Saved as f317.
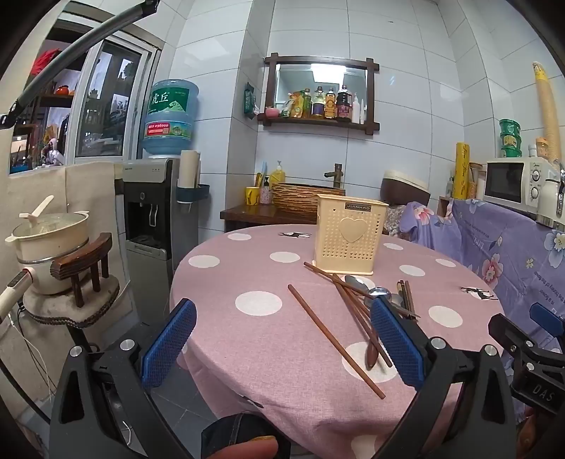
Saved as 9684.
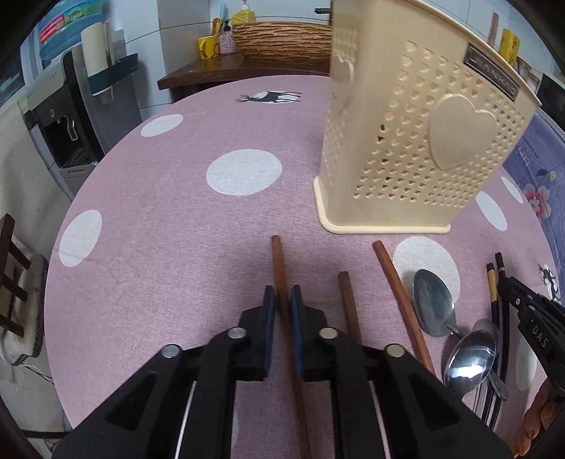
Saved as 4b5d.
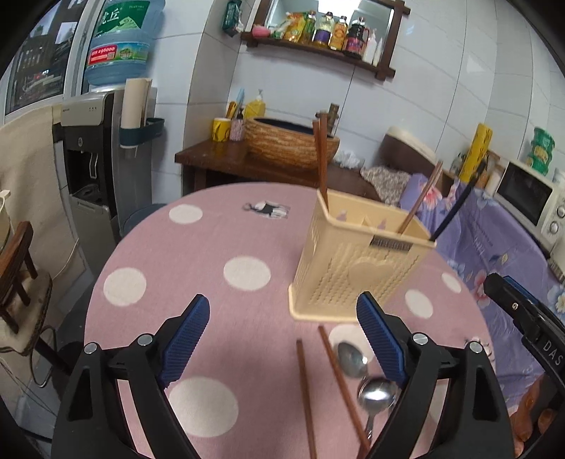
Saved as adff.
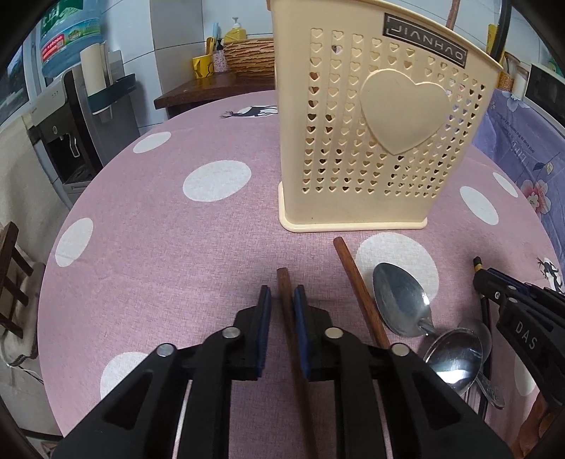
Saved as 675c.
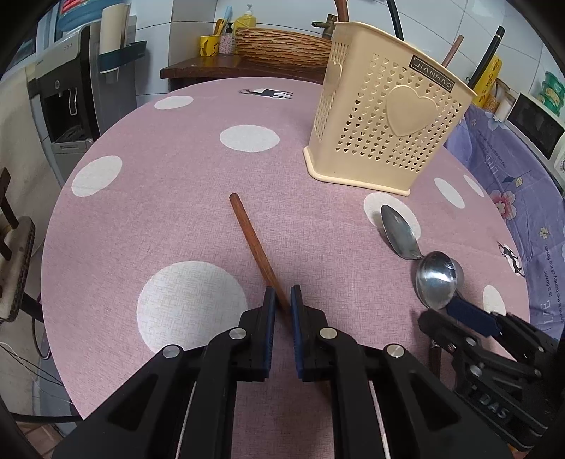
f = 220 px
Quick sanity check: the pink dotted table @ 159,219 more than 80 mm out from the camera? yes
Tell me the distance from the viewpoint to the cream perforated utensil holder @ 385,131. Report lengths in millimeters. 161
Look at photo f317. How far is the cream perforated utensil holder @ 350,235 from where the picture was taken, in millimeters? 415
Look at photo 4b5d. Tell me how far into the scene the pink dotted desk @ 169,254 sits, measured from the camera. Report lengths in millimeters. 311
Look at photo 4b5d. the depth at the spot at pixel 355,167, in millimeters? 1002
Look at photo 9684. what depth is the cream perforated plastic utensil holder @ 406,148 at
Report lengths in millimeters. 93
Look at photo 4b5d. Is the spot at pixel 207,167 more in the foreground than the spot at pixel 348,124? yes
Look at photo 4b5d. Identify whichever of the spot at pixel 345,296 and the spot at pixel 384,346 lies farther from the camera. spot at pixel 345,296
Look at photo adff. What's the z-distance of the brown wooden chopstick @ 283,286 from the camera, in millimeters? 133
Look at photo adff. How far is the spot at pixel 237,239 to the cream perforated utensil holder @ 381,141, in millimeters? 118
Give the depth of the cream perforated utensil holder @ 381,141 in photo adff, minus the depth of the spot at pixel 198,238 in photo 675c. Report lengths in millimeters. -43
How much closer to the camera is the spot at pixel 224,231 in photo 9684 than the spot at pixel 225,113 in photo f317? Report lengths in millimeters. 796
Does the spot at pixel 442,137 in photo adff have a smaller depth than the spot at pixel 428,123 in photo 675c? yes
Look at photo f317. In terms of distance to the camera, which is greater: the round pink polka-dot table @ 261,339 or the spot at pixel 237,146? spot at pixel 237,146
